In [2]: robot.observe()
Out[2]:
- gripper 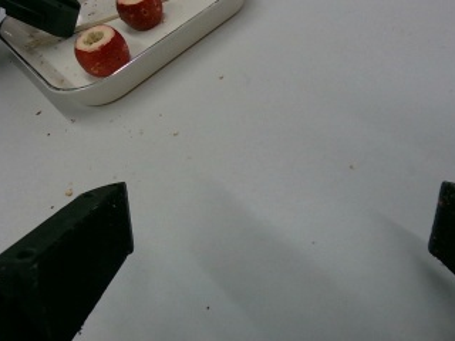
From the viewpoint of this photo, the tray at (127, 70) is 174 millimeters away.
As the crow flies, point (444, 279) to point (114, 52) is 196 millimeters.
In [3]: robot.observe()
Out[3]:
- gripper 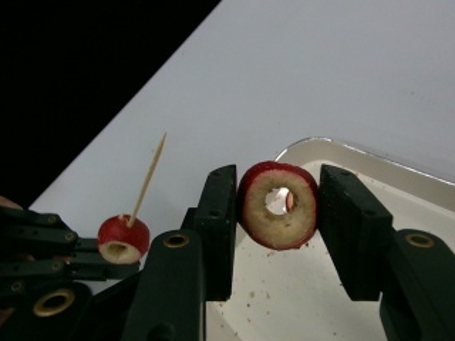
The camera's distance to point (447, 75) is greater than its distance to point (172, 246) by 137 millimeters.
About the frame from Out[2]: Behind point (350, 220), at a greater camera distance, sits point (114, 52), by 75 millimeters.
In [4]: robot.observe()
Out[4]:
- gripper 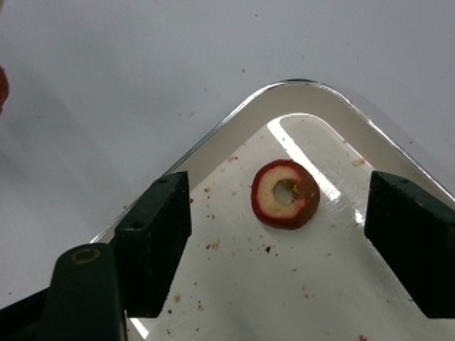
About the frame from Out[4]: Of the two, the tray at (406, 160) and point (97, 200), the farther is point (97, 200).
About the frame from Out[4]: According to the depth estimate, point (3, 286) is 170 millimeters from the camera.
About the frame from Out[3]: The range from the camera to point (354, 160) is 198 millimeters.
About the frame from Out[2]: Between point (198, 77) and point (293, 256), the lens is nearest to point (293, 256).
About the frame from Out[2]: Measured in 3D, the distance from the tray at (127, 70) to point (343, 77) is 116 millimeters.
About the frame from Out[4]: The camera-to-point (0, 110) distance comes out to 123 millimeters.
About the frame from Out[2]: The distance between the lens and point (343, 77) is 154 millimeters.
